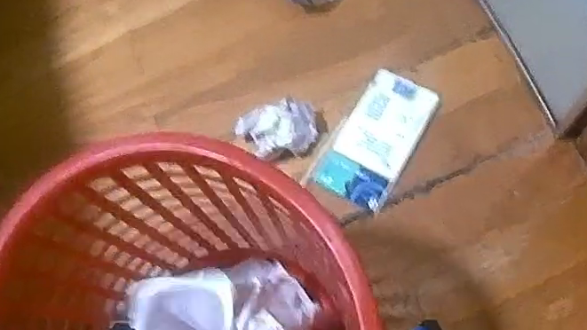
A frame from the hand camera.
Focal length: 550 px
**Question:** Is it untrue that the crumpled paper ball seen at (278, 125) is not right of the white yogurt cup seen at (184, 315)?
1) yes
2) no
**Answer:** 1

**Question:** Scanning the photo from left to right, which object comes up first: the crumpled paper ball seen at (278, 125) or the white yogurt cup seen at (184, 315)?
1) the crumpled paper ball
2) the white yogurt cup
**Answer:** 2

